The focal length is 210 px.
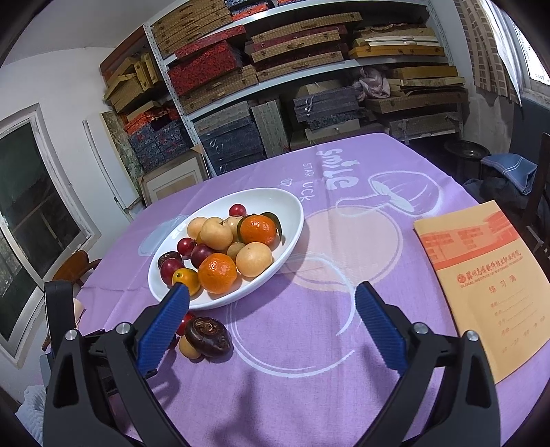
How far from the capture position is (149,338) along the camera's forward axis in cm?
6.6

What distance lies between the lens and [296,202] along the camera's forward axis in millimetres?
303

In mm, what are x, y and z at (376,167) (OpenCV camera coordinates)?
(215, -120, 385)

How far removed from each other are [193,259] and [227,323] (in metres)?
0.103

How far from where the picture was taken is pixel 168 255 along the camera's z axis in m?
0.311

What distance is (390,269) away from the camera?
0.650 feet

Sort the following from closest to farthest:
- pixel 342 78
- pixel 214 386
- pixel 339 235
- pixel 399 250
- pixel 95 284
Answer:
pixel 214 386
pixel 399 250
pixel 339 235
pixel 95 284
pixel 342 78

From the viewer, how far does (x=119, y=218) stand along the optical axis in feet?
4.287

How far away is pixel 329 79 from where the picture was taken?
111.5 centimetres

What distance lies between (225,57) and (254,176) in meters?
0.901

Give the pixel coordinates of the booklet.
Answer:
[488,275]

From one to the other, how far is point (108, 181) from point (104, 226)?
345 millimetres

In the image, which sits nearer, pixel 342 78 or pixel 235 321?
pixel 235 321

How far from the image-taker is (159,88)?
1253 millimetres

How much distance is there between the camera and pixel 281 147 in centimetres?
132.7

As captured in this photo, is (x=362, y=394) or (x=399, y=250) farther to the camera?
(x=399, y=250)

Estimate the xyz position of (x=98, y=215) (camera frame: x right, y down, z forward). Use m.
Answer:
(-1.234, -0.075, 1.128)

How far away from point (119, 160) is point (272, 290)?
173.6 cm
